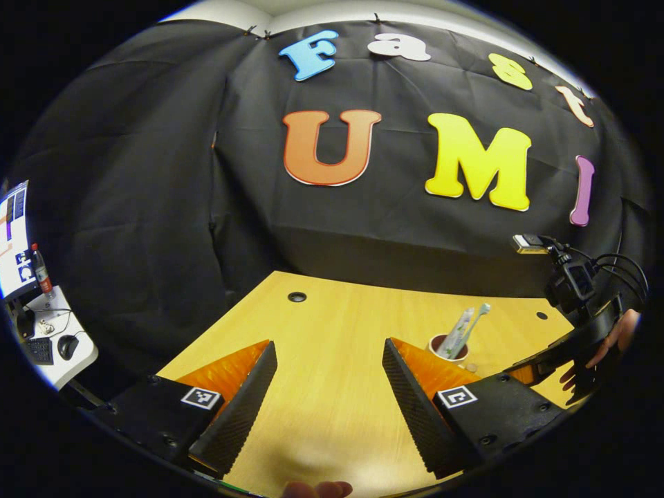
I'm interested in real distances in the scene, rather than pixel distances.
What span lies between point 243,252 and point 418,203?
60.1cm

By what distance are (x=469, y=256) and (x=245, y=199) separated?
0.73 metres

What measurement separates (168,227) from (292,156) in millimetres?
460

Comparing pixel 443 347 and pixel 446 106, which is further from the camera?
pixel 446 106

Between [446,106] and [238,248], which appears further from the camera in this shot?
[238,248]

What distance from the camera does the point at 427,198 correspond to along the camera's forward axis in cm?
56.9

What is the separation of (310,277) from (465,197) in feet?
1.82

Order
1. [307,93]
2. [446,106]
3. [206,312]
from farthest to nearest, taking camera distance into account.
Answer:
[206,312], [307,93], [446,106]

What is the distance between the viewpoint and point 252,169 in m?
0.63

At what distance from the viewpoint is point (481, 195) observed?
0.52m

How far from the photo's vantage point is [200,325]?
0.70 metres

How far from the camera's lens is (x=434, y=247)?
1.958 feet

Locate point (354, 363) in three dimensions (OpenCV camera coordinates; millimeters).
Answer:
(41, 241, 359)

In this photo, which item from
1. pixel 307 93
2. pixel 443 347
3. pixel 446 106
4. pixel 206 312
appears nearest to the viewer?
pixel 443 347

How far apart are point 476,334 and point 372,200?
494mm

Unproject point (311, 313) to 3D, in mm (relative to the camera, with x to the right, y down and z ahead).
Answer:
(-50, 178, 514)

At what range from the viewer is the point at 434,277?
0.62m

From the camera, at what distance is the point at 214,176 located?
643mm

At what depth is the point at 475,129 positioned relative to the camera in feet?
1.50

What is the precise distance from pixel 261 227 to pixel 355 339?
48.7cm

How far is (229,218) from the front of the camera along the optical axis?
69.9 centimetres

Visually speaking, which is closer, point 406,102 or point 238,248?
point 406,102

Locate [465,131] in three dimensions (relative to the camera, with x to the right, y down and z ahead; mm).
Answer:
(382, -391, 471)
